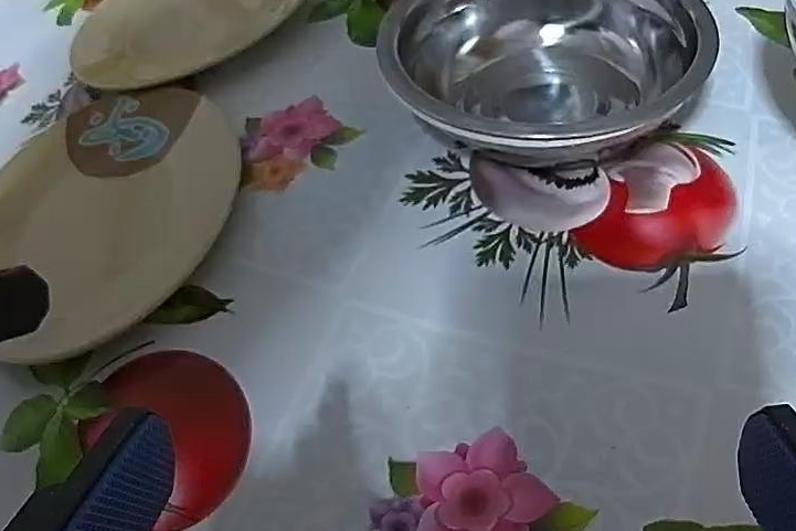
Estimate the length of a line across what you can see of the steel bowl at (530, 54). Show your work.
True size ≈ 12.3 cm
Opposite edges: (378, 56), (717, 56)
Size in pixels = 717 − 378 = 339 px
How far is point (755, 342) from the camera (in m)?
0.193
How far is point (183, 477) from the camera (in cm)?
18.8
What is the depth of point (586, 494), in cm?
17.2
